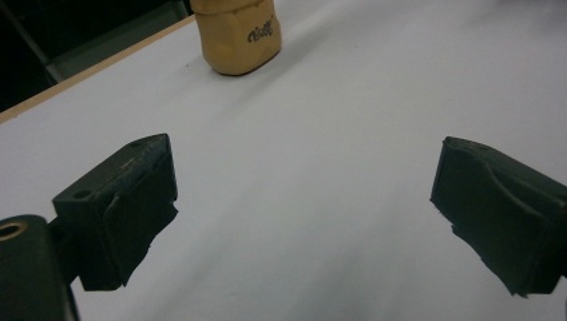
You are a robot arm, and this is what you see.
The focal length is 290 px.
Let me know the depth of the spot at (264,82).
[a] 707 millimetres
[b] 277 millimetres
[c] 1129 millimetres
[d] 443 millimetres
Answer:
[b]
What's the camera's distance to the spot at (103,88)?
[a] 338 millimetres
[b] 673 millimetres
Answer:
[a]
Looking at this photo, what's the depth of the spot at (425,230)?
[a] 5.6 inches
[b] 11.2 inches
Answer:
[a]
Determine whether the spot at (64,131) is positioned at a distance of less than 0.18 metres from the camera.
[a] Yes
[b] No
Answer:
[b]
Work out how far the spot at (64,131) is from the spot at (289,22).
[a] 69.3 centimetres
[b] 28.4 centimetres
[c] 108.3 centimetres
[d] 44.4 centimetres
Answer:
[b]
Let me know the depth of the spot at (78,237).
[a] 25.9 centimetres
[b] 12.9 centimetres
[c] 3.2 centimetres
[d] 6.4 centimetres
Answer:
[d]
